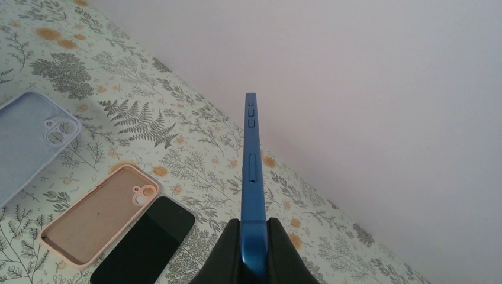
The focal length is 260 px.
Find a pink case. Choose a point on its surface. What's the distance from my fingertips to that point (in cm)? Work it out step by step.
Where the fingertips would meet: pixel (257, 234), depth ≈ 9.5 cm
Pink case: pixel (94, 222), depth ≈ 35.1 cm
Ahead = object depth - fingertip depth = 35.1 - 9.5 = 25.6 cm
Right of the fingertips ≈ -22.1 cm
Down from the fingertips ≈ 7.4 cm
Distance = √(ahead² + right² + down²) = √(25.6² + (-22.1)² + 7.4²) = 34.6 cm
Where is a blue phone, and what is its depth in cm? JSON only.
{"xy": [251, 177], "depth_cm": 10.1}
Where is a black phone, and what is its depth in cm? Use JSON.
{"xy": [145, 243], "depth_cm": 35.9}
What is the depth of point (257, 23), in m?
0.46
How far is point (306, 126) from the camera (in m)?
0.51
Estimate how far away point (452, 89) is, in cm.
36.1
